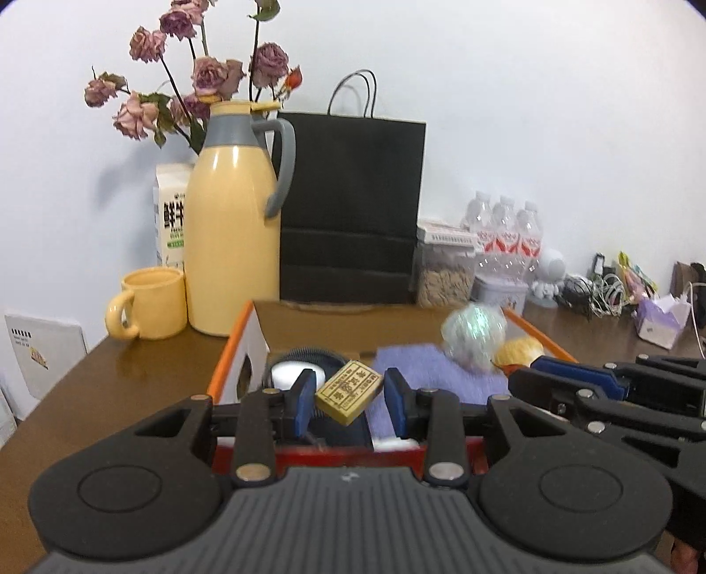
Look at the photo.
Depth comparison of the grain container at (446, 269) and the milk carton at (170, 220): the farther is the grain container.
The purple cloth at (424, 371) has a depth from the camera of two hundred seventy-nine millimetres.
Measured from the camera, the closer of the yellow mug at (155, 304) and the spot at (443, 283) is the yellow mug at (155, 304).
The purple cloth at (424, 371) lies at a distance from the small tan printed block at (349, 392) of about one hundred fifty-four millimetres.
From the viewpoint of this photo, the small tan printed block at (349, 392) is one hundred forty-one millimetres away.
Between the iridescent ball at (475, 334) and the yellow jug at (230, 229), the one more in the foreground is the iridescent ball.
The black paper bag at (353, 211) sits five hundred thirty-seven millimetres from the camera.
